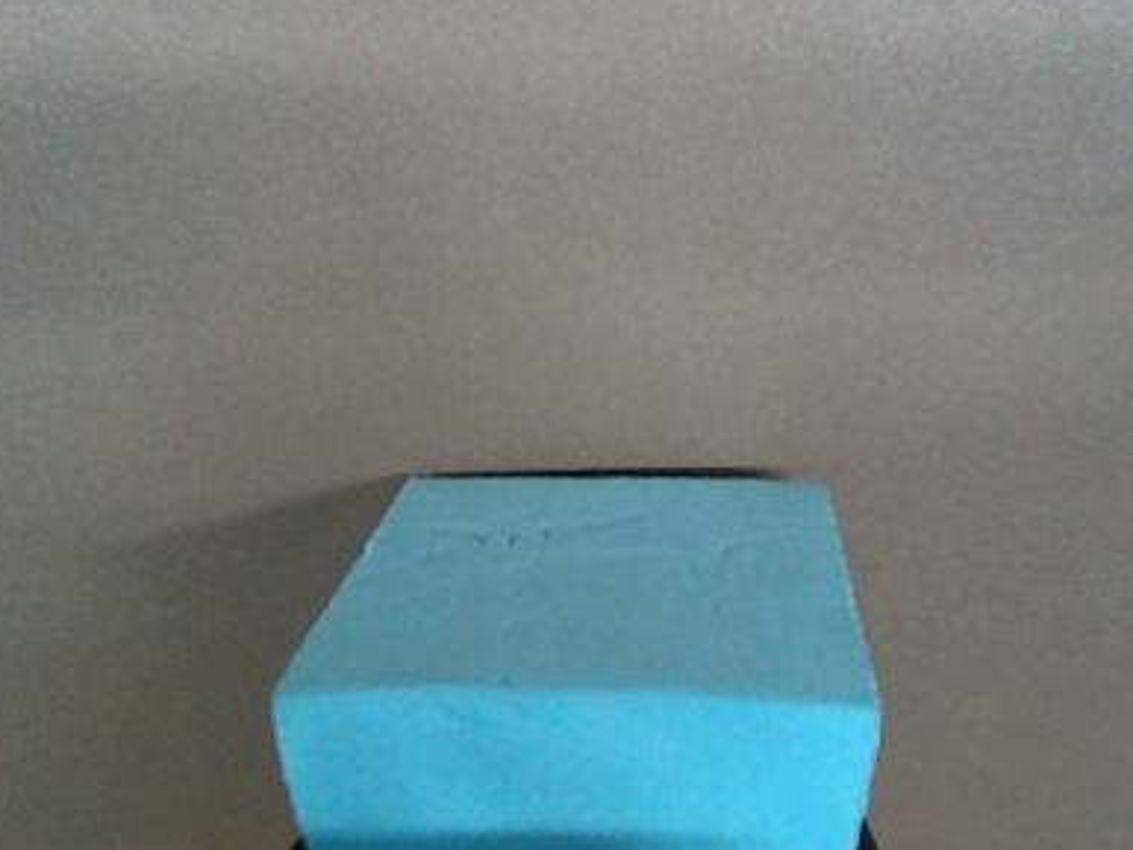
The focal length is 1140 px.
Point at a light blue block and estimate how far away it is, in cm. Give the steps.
Pixel: (581, 701)
Edge pixels: (292, 797), (866, 797)
Apparent size = 866 − 292 = 574 px
Physical size ≈ 5.9 cm
Depth = focal length × physical size ÷ apparent size = 1140 × 5.9 ÷ 574 = 11.7 cm
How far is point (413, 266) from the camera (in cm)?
15.9
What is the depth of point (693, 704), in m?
0.112
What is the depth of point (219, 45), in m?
0.147
